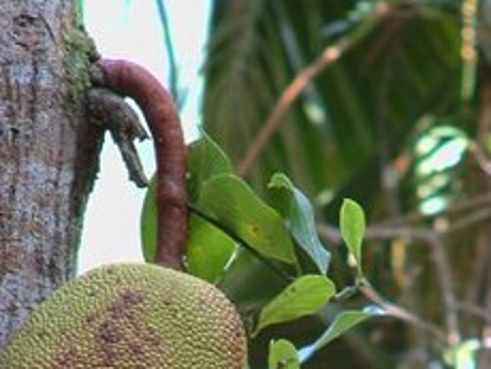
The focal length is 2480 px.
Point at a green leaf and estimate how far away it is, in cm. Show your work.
Location: (201, 231)
Opposite edges: (193, 274), (197, 139)
Apparent size = sqrt((197 - 193)^2 + (274 - 139)^2) = 135 px
True size ≈ 12.2 cm
Depth = focal length * true size / apparent size = 2480 * 12.2 / 135 = 224.1 cm
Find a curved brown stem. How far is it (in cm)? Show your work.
Location: (165, 152)
Opposite edges: (133, 62), (180, 267)
Apparent size = sqrt((180 - 133)^2 + (267 - 62)^2) = 210 px
True size ≈ 18.7 cm
Depth = focal length * true size / apparent size = 2480 * 18.7 / 210 = 220.8 cm
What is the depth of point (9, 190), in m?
2.061
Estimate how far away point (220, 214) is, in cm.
221.9
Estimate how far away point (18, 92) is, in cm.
208.7
